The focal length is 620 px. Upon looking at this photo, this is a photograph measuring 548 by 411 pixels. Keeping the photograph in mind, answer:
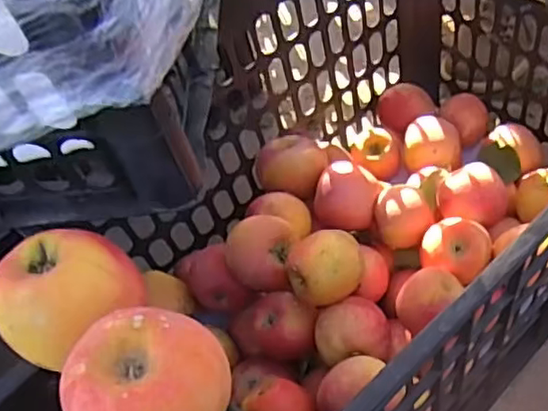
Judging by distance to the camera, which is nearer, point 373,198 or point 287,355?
point 287,355

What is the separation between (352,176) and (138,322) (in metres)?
0.354

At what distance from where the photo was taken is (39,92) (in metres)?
0.351

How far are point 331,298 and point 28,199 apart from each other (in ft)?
0.727

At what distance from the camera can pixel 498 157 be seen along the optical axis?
2.136 ft

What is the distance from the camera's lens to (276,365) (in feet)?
1.817

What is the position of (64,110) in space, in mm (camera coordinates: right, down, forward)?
(-102, -45, 357)

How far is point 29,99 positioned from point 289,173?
30.2 cm

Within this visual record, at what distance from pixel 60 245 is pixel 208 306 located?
0.272m

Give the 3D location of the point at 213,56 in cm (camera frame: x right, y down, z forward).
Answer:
(-3.8, -10.3, 48.6)

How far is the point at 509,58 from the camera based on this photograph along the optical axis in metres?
0.654

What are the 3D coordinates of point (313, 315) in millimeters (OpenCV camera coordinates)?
(35, 96, 533)

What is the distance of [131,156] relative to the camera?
1.238 feet

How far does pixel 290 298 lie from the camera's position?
53.4 cm

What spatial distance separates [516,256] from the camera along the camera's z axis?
340 millimetres

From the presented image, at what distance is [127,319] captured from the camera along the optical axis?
28.5 centimetres

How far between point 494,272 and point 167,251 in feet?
1.275

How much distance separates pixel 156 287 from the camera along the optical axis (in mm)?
589

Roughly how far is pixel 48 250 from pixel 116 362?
80 millimetres
